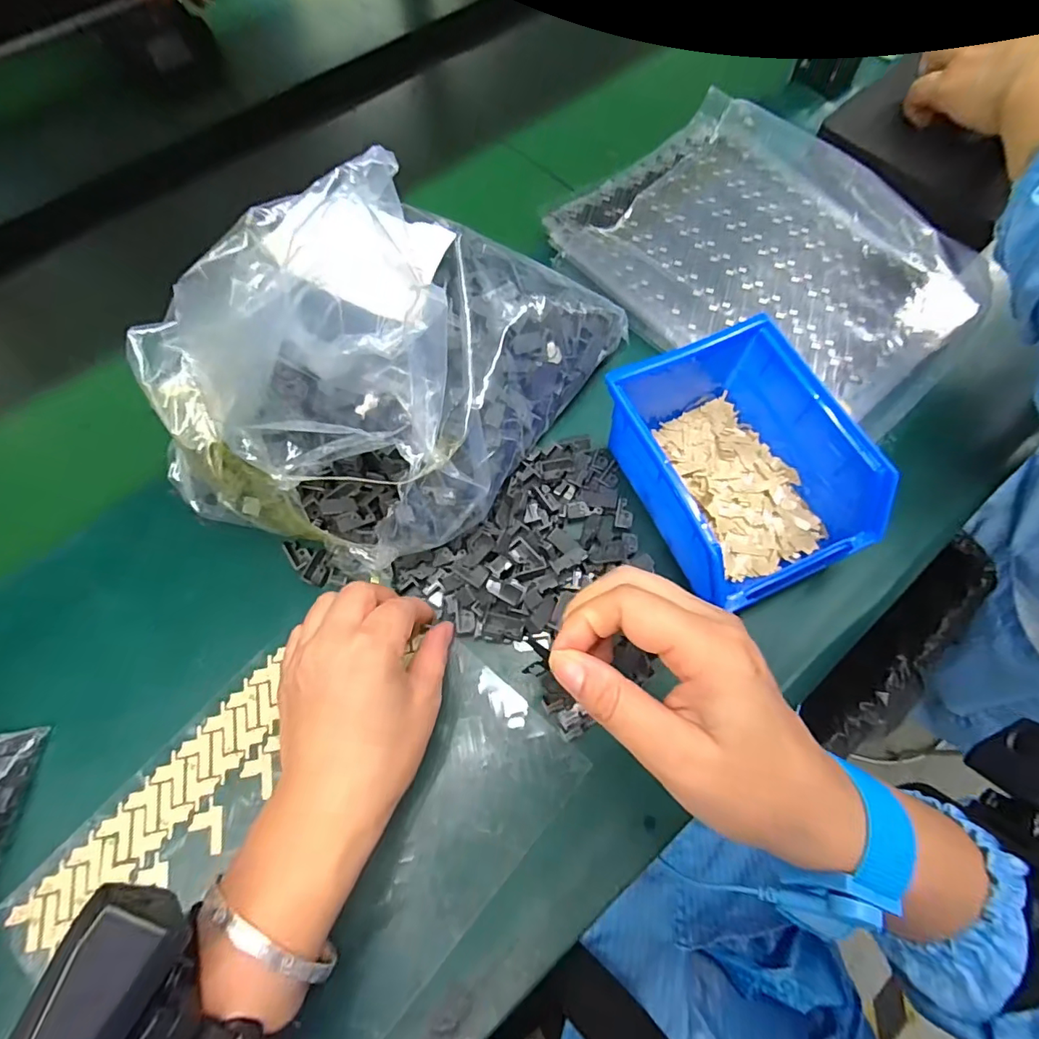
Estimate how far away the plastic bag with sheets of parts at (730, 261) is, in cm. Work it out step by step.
Opposite edges: (618, 171), (935, 384)
Real span ≈ 28.6 cm
Apparent span = √((935 − 618)² + (384 − 171)²) = 382 px
Focal length ≈ 520 px
Depth = focal length × real span / apparent span = 520 × 28.6 / 382 = 38.9 cm
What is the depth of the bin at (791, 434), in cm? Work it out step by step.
Opposite edges: (685, 346), (818, 571)
Real span ≈ 15.0 cm
Apparent span = √((818 − 685)² + (571 − 346)²) = 261 px
Depth = focal length × real span / apparent span = 520 × 15.0 / 261 = 29.9 cm
